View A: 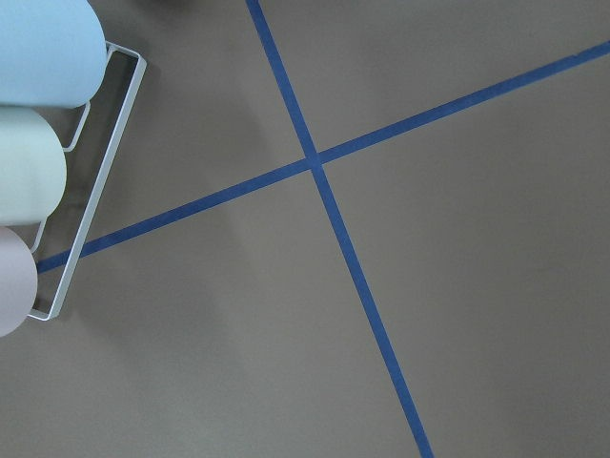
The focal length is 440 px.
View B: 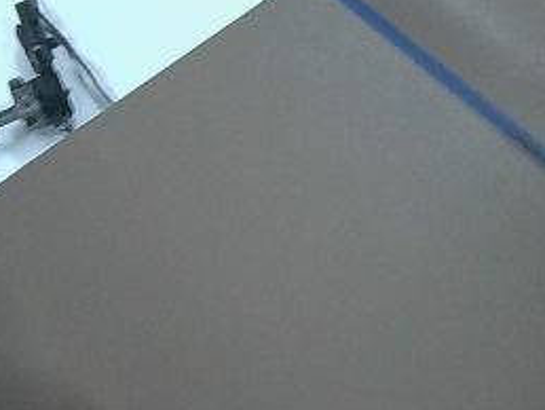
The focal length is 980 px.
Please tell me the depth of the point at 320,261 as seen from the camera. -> 55.1 cm
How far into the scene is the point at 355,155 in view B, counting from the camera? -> 59.1 cm
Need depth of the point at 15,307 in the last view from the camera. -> 55.5 cm
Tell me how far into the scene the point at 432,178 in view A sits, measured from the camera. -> 36.3 cm
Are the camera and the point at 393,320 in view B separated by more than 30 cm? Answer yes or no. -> yes
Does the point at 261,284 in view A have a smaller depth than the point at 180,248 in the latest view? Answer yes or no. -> yes
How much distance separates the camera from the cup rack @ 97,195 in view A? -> 35.8 cm
